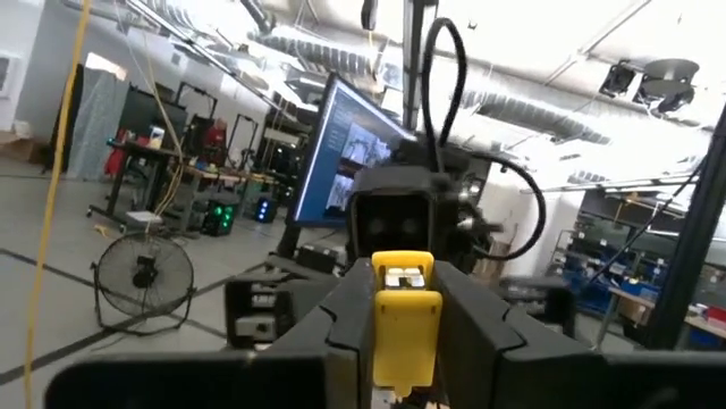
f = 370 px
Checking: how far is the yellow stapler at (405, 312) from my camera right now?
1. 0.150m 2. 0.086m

2

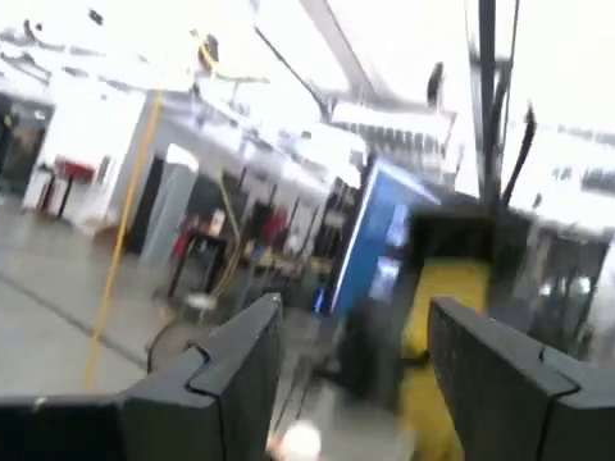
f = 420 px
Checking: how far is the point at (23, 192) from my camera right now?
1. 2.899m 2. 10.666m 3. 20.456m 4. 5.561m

4

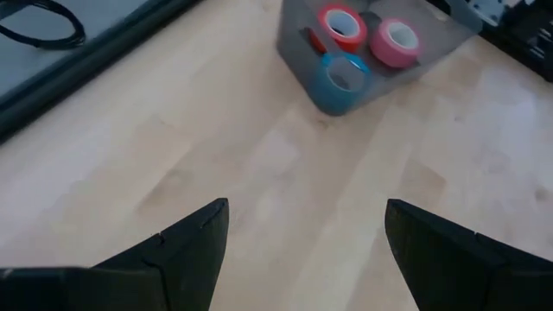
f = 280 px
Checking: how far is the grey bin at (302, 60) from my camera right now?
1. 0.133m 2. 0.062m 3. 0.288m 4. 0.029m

3

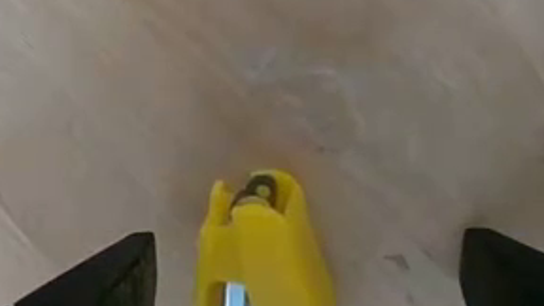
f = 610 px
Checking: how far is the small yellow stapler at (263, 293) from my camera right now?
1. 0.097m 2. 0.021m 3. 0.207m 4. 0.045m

1

